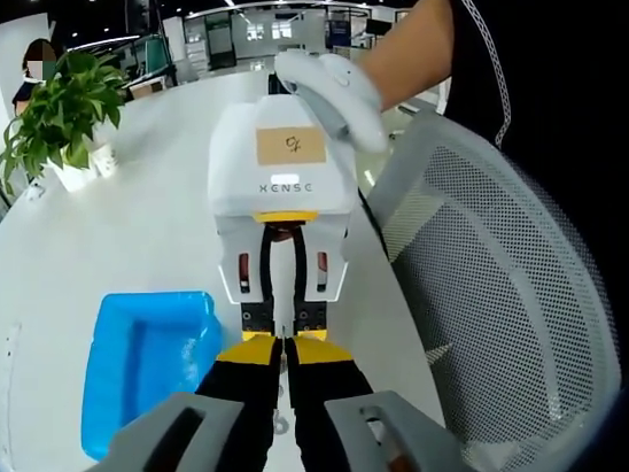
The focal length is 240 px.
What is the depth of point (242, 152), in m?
0.088
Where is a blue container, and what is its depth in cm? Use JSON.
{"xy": [156, 341], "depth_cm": 20.4}
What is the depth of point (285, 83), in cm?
9.8
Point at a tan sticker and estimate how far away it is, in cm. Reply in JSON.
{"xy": [292, 145], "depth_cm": 8.6}
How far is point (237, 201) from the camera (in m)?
0.090
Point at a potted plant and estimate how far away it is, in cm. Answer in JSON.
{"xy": [95, 97], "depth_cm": 33.2}
